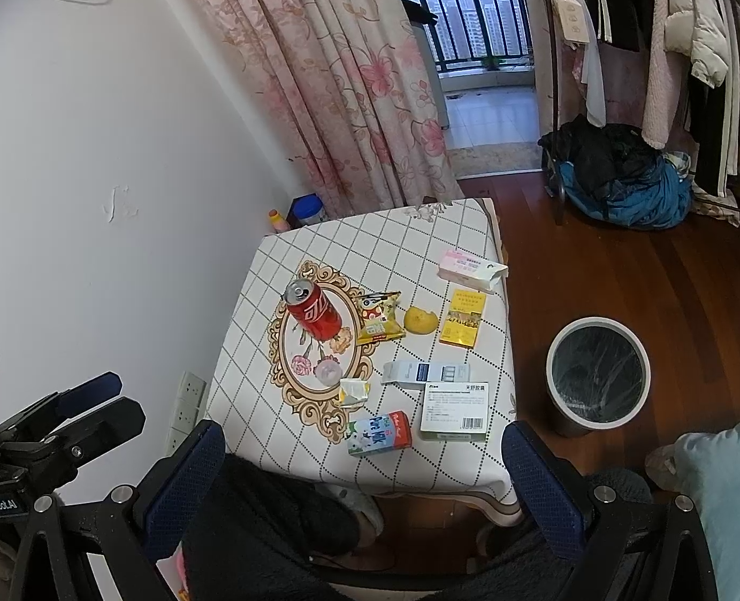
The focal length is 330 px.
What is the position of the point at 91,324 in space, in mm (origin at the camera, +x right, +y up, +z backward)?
(-674, -40, -590)

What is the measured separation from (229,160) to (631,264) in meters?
1.576

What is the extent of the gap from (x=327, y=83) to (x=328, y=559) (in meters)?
1.376

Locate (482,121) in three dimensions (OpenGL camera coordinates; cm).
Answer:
(70.9, 114.8, -179.3)

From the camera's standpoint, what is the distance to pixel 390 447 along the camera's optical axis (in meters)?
0.419

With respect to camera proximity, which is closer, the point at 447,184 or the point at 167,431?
the point at 167,431

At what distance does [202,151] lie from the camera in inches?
39.47

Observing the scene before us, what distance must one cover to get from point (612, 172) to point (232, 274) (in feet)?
4.663

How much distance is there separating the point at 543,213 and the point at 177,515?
1.409 m

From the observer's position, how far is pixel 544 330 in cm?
91.7

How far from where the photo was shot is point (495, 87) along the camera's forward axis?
2099mm

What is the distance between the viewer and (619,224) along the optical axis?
967 millimetres

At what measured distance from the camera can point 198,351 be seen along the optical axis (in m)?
0.929

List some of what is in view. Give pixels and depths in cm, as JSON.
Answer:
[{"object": "green-and-white box", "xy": [455, 411], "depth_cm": 39.2}, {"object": "yellow box", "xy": [464, 318], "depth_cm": 51.9}, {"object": "checked cloth", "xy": [254, 420], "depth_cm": 54.4}, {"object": "red can", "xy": [313, 313], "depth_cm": 52.8}, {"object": "round bin", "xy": [599, 377], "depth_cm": 68.7}, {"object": "milk carton", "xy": [380, 433], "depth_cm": 43.2}]

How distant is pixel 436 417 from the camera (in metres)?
0.396

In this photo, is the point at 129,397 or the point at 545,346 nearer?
the point at 129,397

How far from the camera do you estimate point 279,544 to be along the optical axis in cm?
36.0

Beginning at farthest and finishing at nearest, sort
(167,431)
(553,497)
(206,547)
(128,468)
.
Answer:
(167,431)
(128,468)
(206,547)
(553,497)
